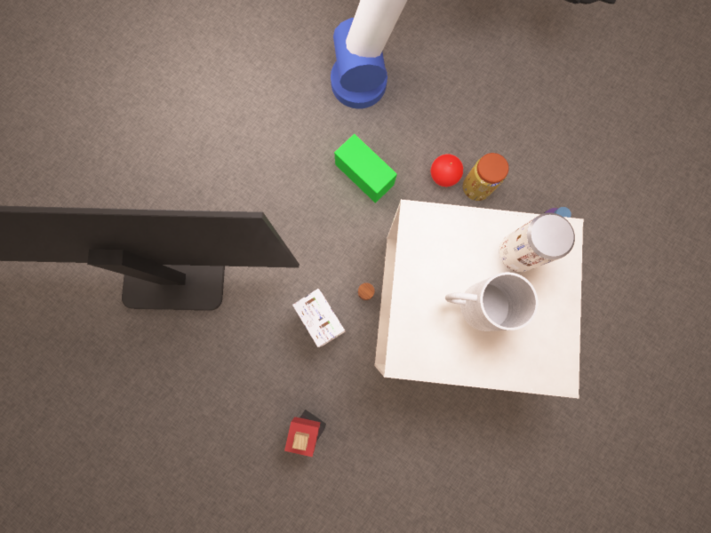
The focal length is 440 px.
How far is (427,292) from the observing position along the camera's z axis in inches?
27.60

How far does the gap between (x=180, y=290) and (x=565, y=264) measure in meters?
0.772

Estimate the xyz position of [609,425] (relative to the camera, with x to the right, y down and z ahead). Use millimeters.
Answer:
(544, 342, 935)

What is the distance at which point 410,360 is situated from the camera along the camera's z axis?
684 mm

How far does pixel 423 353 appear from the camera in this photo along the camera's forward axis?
68.6 centimetres

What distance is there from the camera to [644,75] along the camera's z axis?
1069 millimetres

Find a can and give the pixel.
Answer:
(538,242)

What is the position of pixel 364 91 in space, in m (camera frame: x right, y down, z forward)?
(0.022, -0.407, 1.016)

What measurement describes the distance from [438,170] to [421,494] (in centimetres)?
69.2

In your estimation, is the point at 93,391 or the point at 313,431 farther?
the point at 93,391

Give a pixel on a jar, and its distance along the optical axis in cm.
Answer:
(485,176), 89.2 cm

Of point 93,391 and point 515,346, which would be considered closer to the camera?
point 515,346

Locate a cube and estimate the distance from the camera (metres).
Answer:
[300,441], 0.797 metres

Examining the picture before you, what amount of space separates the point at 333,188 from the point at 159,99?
473 millimetres

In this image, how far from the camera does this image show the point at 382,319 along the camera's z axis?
961mm

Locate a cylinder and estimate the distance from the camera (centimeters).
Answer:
[365,291], 94.4 centimeters

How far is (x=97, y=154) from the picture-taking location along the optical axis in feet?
3.349

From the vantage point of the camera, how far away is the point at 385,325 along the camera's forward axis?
0.959m

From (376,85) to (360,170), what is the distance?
0.658 feet

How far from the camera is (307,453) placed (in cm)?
81.7

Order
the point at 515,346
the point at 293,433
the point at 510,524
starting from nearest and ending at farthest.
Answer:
the point at 515,346 < the point at 293,433 < the point at 510,524
